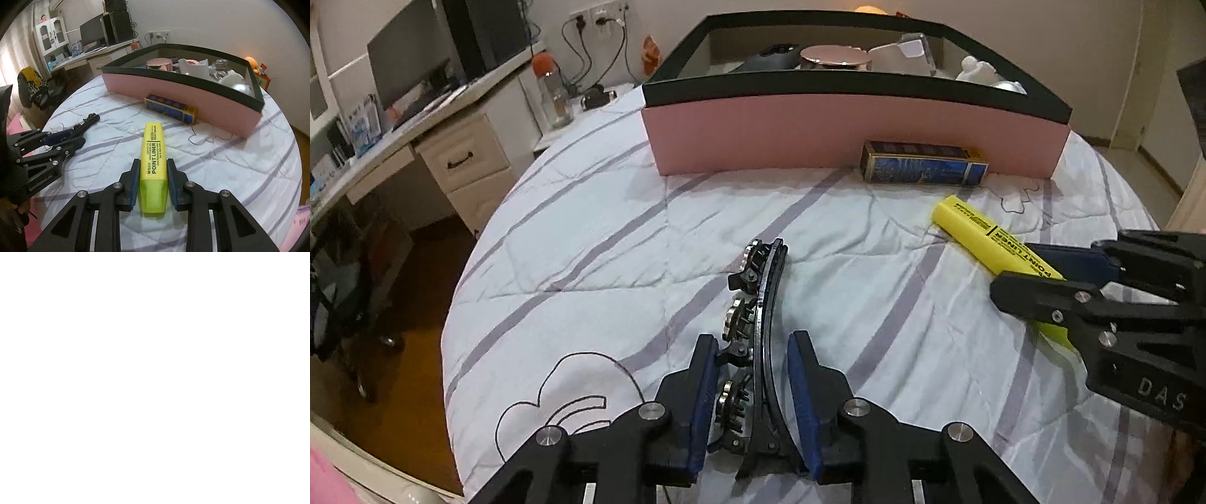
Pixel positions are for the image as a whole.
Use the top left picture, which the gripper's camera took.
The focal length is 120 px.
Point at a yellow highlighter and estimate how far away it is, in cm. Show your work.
Position in the image: (154, 155)
Edges: (140, 168), (167, 168)
Size in pixels = 167 - 140 = 27 px
Physical size: about 2.5 cm
Distance from the camera = focal length * physical size / size in pixels = 120 * 2.5 / 27 = 11.1 cm
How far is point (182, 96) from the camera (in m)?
0.147
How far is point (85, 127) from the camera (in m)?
0.160
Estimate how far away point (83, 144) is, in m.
0.146
